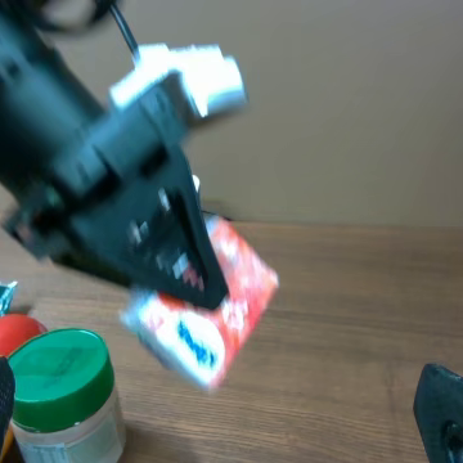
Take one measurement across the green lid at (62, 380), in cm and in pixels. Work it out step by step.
Physical size ≈ 5.7 cm
Edges: (59, 331), (65, 427)
Apparent size = √((65 - 59)² + (427 - 331)²) = 96 px
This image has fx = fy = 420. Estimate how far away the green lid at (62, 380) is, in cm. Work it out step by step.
Distance from the camera = focal length × physical size / apparent size = 420 × 5.7 / 96 = 24.9 cm
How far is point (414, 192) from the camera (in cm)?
58.0
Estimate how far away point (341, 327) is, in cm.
40.3
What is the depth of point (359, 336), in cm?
39.0
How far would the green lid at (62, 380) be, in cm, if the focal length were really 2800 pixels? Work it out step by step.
Distance from the camera = focal length × physical size / apparent size = 2800 × 5.7 / 96 = 166.2 cm
